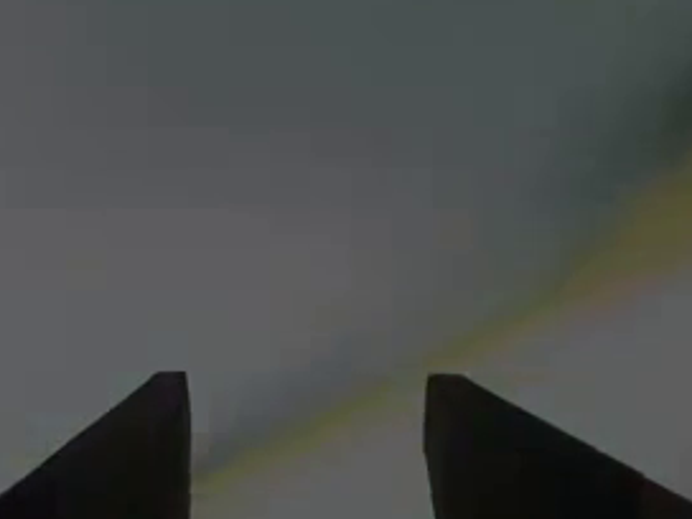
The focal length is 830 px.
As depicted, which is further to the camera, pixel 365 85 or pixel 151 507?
pixel 365 85

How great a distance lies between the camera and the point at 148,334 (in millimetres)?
160

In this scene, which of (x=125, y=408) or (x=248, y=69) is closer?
(x=125, y=408)

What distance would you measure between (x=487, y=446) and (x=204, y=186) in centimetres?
7.6

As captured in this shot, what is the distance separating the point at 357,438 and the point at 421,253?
48 mm

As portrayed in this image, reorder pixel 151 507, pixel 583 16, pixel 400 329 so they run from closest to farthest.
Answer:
pixel 151 507, pixel 583 16, pixel 400 329

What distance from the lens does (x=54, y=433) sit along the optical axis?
0.174 m

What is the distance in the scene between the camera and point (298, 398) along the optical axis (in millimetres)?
169

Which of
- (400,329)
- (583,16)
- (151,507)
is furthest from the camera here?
(400,329)

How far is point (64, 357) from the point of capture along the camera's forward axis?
0.163 meters

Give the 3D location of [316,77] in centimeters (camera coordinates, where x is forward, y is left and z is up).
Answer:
(13.2, 0.5, 2.9)

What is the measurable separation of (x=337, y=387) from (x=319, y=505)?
35 mm

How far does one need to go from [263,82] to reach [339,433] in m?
0.078

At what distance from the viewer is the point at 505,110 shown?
0.136 m

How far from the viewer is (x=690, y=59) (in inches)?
5.20

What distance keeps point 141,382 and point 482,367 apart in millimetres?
68

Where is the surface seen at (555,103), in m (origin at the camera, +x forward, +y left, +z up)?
(0.135, -0.033, 0.025)

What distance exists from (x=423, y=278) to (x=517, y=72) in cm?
4.1

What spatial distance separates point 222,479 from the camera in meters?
0.182

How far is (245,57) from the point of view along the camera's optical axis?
12.9 cm

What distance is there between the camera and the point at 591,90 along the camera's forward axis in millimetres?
134

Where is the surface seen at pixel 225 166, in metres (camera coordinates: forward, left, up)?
(0.140, 0.021, 0.016)

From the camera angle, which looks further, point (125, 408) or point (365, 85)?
point (365, 85)
